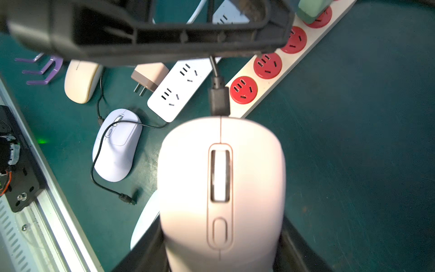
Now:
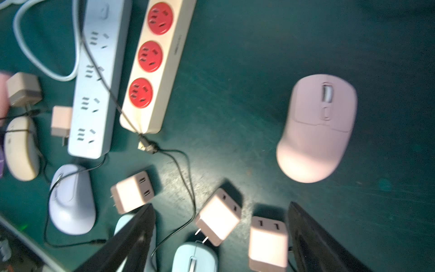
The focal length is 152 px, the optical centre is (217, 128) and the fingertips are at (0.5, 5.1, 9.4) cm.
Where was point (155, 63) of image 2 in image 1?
[270, 73]
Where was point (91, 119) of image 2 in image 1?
[182, 85]
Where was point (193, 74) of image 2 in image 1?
[289, 98]
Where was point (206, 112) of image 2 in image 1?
[286, 135]
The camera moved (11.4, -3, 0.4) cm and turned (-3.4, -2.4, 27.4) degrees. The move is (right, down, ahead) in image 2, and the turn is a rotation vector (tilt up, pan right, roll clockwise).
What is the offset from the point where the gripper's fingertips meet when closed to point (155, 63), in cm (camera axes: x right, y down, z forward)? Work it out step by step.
Match in image 1: (270, 73)
Lens distortion: small
With the camera's turn undone = (270, 73) rotated by (3.4, 2.4, -27.4) degrees = (244, 41)
Parallax in x = 244 - 155 = 89 px
Pixels from centre = 244 - 217 = 27 px
Depth = (focal length * move right - pixels from centre * move ahead) / parallax = (152 * 11.4 - 27 * 0.4) / 89 = (1732.8 - 10.8) / 89 = 1722 / 89 = 19.3 cm
Right of the camera ~ -7.9 cm
Down from the camera ~ -7.6 cm
Offset = (right, down, depth) - fingertips = (-7.9, -7.6, 19.3) - (0.5, 5.1, 9.4) = (-8.4, -12.7, 9.9) cm
Between the fingers? no
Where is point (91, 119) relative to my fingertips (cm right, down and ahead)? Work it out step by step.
Match in image 1: (182, 85)
Lens distortion: small
With the camera's turn undone = (182, 85) rotated by (3.4, 2.4, -27.4) degrees = (170, 96)
Parallax in x = 170 - 91 = 79 px
Pixels from centre = 170 - 217 = -47 px
Depth = (focal length * move right - pixels from centre * move ahead) / parallax = (152 * 11.4 - (-47) * 0.4) / 79 = (1732.8 - (-18.8)) / 79 = 1751.6 / 79 = 22.2 cm
Right of the camera = (x - centre x) * depth / focal length = (91 - 217) * 22.2 / 152 = -18.4 cm
Down from the camera = (y - centre y) * depth / focal length = (119 - 128) * 22.2 / 152 = -1.3 cm
Offset = (right, down, depth) - fingertips = (-18.4, -1.3, 22.2) - (0.5, 5.1, 9.4) = (-18.9, -6.4, 12.8) cm
Between the fingers? no
